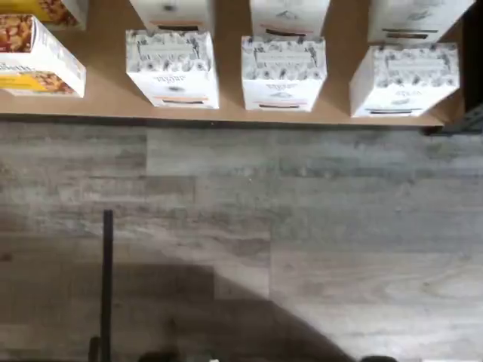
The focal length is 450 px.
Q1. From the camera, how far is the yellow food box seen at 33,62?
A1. 0.686 metres

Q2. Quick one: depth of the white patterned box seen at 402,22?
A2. 0.757 metres

